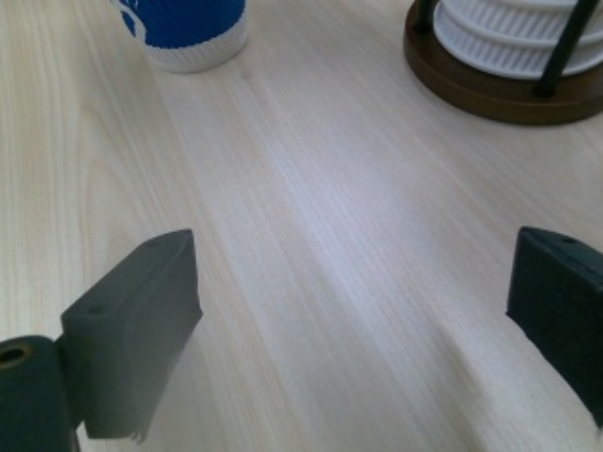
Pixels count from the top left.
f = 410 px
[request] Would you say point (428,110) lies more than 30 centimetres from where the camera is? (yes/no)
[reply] No
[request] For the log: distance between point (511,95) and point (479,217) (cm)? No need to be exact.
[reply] 6 centimetres
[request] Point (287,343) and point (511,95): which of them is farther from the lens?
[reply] Point (511,95)
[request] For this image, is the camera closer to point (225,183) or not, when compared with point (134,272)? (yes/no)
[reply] No
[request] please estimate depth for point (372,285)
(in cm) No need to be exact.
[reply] 14 centimetres
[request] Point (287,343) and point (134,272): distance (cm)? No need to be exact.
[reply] 7 centimetres
